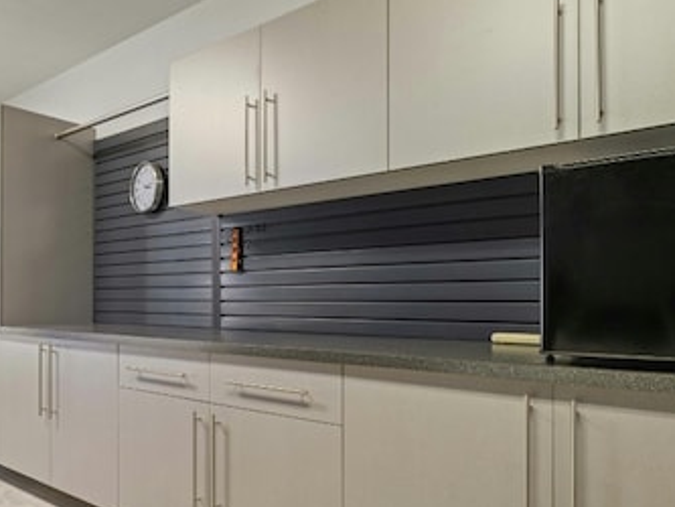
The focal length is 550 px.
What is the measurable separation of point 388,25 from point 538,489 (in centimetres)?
152

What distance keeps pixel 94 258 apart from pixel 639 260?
336 cm

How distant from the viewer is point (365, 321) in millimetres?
2398

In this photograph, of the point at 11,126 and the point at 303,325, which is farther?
the point at 11,126

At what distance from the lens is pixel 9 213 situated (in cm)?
326

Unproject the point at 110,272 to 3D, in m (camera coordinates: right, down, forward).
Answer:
(-1.51, 0.14, 3.60)

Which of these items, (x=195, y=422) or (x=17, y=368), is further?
(x=17, y=368)

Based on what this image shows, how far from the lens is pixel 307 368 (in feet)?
5.77

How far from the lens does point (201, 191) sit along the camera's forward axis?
2.48 m

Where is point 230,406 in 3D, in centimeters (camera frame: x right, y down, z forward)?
(-39, 56, 195)

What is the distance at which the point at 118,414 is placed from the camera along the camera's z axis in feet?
7.81

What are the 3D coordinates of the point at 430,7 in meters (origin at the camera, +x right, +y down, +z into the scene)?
(0.29, -0.78, 1.88)

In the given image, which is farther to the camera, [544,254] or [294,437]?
[294,437]

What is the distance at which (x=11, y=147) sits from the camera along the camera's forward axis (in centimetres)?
330

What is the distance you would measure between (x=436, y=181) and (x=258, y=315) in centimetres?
116

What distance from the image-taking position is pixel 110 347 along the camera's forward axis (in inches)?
96.8

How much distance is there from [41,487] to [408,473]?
2551mm

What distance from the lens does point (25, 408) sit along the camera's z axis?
2.91 m

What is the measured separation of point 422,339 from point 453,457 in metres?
0.74

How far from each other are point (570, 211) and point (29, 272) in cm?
314

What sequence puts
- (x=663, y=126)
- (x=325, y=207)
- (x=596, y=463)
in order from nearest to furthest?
(x=596, y=463)
(x=663, y=126)
(x=325, y=207)

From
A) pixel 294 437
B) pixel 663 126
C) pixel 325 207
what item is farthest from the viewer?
pixel 325 207

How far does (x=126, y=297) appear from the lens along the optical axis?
347cm
